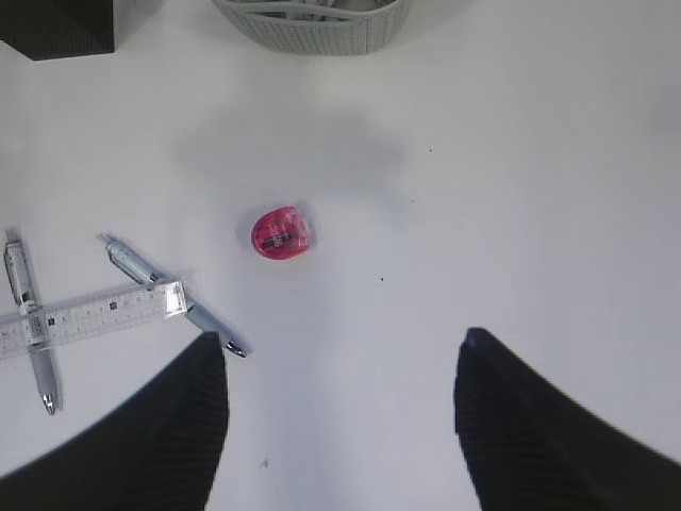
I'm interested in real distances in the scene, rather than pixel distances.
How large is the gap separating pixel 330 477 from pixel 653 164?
13.19 inches

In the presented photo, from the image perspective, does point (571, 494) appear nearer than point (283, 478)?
Yes

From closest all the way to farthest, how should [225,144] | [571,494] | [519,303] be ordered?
[571,494] < [519,303] < [225,144]

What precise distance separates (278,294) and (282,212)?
0.065 m

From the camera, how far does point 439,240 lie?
15.76 inches

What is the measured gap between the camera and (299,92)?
16.55 inches

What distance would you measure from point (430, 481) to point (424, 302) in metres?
0.129

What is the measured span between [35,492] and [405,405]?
352 millimetres

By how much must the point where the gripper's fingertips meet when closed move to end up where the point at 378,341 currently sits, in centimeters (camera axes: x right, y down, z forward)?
(2.8, 5.5, 27.6)

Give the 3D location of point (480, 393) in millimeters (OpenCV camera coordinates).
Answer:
(27, 31, 101)

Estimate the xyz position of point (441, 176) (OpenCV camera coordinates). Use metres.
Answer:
(0.076, -0.045, 0.405)

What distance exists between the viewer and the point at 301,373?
0.399 metres

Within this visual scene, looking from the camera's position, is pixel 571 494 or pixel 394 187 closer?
pixel 571 494

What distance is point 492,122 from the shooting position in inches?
15.97

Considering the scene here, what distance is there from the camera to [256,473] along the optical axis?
0.395 metres

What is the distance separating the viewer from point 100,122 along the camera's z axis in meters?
0.431

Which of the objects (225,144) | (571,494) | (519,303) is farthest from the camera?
(225,144)

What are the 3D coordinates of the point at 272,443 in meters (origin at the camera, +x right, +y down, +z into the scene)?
(-0.052, 0.157, 0.396)

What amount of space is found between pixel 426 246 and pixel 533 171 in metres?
0.099

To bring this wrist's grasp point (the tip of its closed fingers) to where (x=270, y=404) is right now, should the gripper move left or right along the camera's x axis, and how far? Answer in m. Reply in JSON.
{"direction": "left", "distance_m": 0.053}

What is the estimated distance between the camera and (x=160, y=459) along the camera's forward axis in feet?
0.264

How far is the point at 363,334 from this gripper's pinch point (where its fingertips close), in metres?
0.282

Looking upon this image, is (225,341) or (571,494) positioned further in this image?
(225,341)

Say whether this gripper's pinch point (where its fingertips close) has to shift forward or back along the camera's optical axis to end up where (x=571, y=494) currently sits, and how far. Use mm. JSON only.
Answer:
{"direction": "back", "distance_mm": 55}

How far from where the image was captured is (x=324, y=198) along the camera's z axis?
16.17 inches

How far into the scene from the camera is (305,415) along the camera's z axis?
396 mm

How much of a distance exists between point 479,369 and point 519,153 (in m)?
0.332
